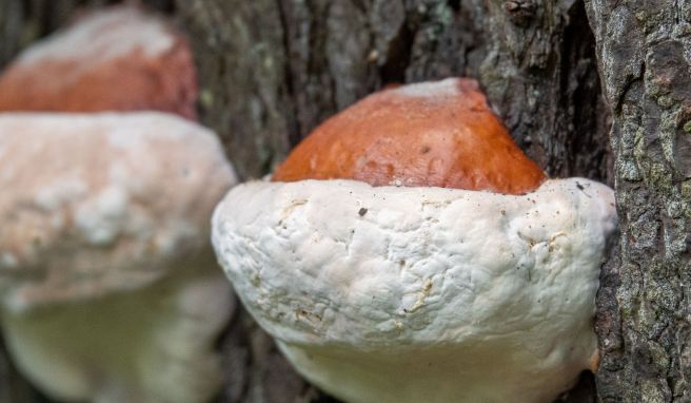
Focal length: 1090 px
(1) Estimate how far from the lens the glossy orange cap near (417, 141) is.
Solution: approximately 256 mm
